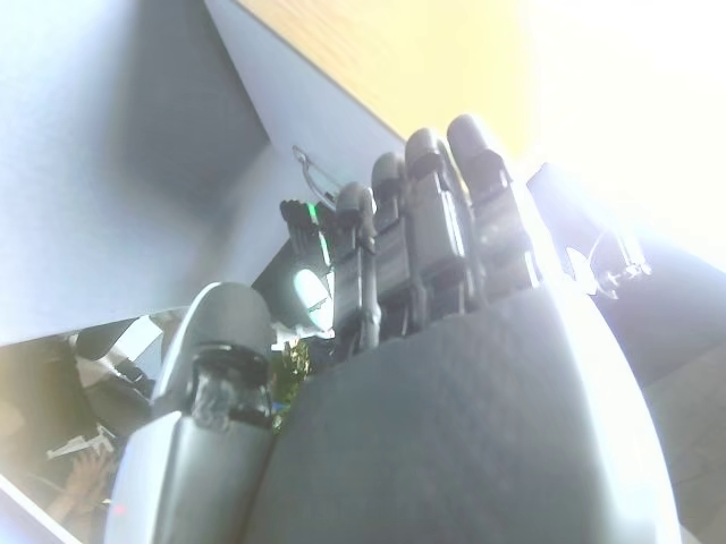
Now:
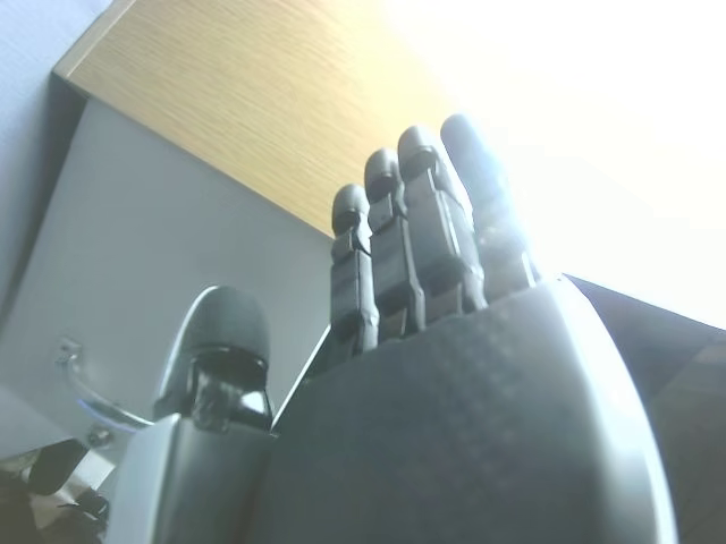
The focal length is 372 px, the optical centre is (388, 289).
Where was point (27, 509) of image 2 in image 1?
[73, 370]
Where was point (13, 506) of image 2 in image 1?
[61, 365]
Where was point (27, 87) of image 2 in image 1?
out of view
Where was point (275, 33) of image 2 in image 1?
out of view
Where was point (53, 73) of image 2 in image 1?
out of view
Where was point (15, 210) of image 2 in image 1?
[100, 77]
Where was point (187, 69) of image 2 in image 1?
out of view
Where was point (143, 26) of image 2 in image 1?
out of view
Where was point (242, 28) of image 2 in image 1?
out of view
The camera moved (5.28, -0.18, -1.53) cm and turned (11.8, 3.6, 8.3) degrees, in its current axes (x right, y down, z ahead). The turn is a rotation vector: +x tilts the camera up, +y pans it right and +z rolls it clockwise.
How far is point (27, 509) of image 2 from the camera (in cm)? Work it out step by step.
In image 1: (73, 370)
Lens distortion: too large to triangulate
Estimated depth ≈ 184.6 cm
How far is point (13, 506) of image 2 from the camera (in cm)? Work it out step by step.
In image 1: (61, 365)
Lens distortion: too large to triangulate
Estimated depth ≈ 177.9 cm
